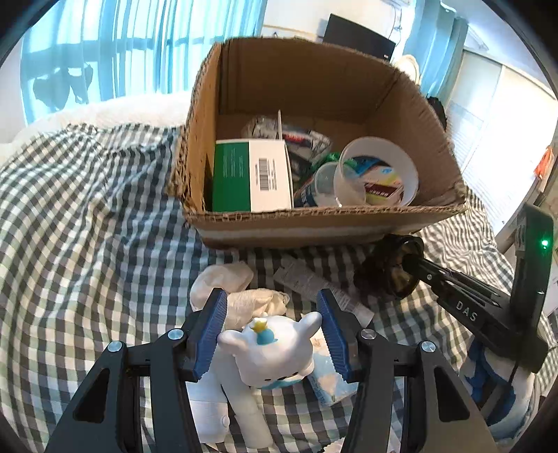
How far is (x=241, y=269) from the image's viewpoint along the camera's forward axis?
18.0cm

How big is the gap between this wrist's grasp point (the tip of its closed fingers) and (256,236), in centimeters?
6.6

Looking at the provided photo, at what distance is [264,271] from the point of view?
0.223 meters

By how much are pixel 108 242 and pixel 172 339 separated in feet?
0.630

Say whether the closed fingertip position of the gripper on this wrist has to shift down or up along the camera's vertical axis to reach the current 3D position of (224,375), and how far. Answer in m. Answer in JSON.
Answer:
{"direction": "down", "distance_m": 0.071}

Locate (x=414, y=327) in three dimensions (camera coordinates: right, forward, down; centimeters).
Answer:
(15.6, 18.1, 9.6)

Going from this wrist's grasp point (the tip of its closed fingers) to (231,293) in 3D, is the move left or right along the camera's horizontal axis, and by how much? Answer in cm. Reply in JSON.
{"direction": "left", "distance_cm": 3.1}

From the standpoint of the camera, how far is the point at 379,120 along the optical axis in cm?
28.5

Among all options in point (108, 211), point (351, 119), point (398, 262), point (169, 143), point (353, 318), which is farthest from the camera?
point (351, 119)

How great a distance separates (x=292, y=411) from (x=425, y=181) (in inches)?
11.43

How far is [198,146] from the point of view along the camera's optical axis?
0.158 m

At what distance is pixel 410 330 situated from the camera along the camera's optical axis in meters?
0.181

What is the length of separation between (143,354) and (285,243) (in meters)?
0.172

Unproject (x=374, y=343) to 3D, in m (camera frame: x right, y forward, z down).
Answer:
(0.039, 0.067, 0.039)

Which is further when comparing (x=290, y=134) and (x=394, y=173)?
(x=290, y=134)

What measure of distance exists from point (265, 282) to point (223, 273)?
0.057m

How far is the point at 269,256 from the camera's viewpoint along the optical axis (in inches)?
9.28

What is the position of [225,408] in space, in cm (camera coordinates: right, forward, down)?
(-3.6, 12.5, 13.2)

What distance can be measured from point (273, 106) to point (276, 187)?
18.5 cm

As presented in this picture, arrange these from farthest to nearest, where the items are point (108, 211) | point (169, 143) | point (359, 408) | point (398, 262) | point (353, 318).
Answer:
point (169, 143) > point (108, 211) > point (398, 262) > point (353, 318) > point (359, 408)

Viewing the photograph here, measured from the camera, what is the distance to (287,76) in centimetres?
23.3

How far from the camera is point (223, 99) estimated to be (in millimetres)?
263

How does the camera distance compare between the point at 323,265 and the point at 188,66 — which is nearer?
the point at 323,265

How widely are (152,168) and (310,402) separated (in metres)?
0.321

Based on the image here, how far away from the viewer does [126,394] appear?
0.044 metres

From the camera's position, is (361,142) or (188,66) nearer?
(361,142)

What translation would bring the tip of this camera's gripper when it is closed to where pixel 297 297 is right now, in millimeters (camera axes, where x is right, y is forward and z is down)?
(27, 80, 25)
